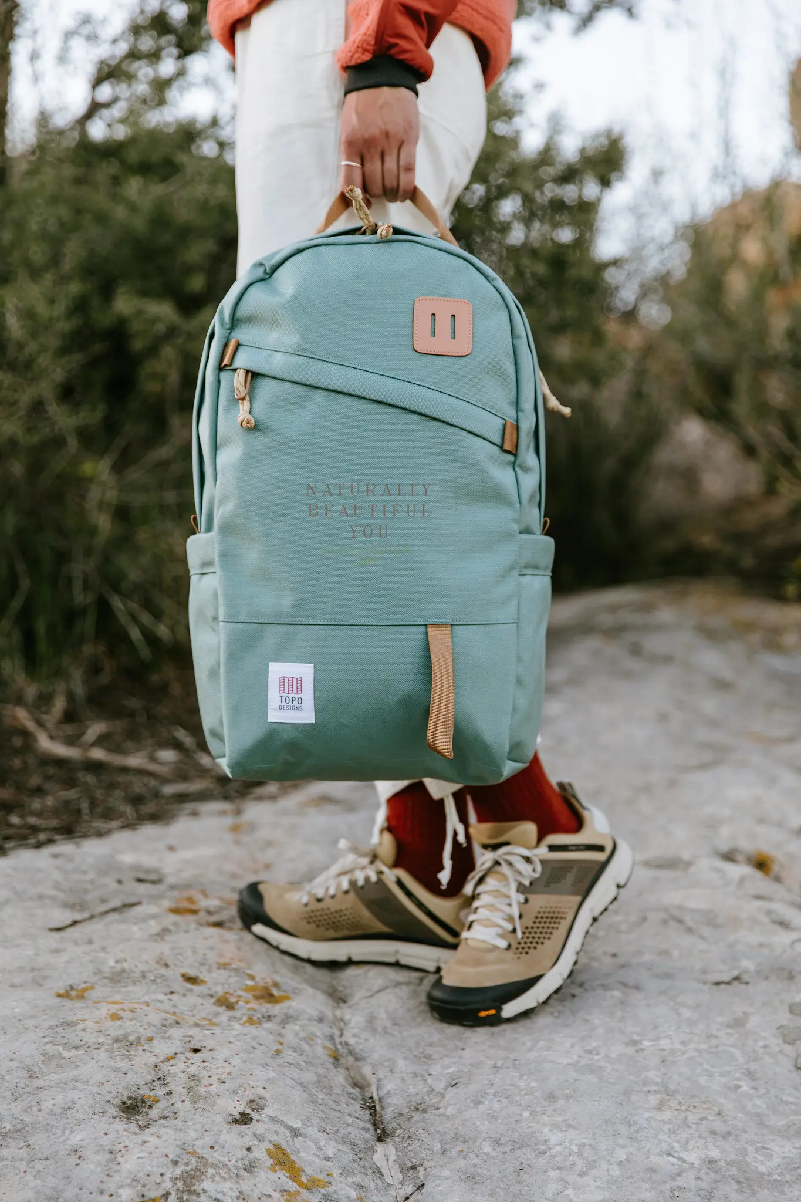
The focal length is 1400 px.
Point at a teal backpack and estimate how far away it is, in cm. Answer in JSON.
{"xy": [370, 518], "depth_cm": 106.3}
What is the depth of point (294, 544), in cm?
106.4
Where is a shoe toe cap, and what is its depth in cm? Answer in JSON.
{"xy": [475, 1002], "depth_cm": 113.4}
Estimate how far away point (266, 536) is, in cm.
107.0
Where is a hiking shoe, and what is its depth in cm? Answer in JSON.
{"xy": [527, 915], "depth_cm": 119.0}
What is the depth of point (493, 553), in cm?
108.5
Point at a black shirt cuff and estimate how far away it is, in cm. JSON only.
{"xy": [382, 75], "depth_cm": 112.0}
